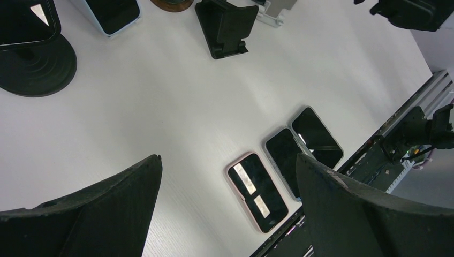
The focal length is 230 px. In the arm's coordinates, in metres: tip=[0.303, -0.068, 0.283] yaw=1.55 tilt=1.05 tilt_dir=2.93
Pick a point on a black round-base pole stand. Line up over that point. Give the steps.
Black round-base pole stand: at (38, 67)
Going straight down, the gripper lands at: (179, 160)
Error right in the picture: about -0.209 m
Error up in the picture: about 0.136 m
Picture right, in the arm's axes = (cos(yaw), sin(yaw)) = (cos(1.55), sin(1.55)) = (0.021, 1.000)
Picture up, in the arm's axes = (-sin(yaw), cos(yaw)) = (-1.000, 0.021)
Move = error right * picture right + error up * picture up = -0.209 * (0.021, 1.000) + 0.136 * (-1.000, 0.021) = (-0.140, -0.206) m
Target = tip + move = (0.303, -0.068) + (-0.140, -0.206) = (0.163, -0.274) m
Distance to move = sqrt((-0.140)^2 + (-0.206)^2) = 0.249 m
Lined up before moving (within 0.02 m)? 0.249 >= 0.02, so no
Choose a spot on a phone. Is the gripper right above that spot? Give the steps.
Phone: at (248, 174)
Going straight down, the gripper lands at: (179, 160)
Error right in the picture: about 0.129 m
Error up in the picture: about -0.025 m
Picture right, in the arm's axes = (cos(yaw), sin(yaw)) = (cos(1.55), sin(1.55)) = (0.021, 1.000)
Picture up, in the arm's axes = (-sin(yaw), cos(yaw)) = (-1.000, 0.021)
Move = error right * picture right + error up * picture up = 0.129 * (0.021, 1.000) + (-0.025) * (-1.000, 0.021) = (0.028, 0.128) m
Target = tip + move = (0.303, -0.068) + (0.028, 0.128) = (0.331, 0.060) m
Distance to move = sqrt(0.028^2 + 0.128^2) = 0.131 m
Lined up (within 0.02 m)? 0.131 >= 0.02, so no
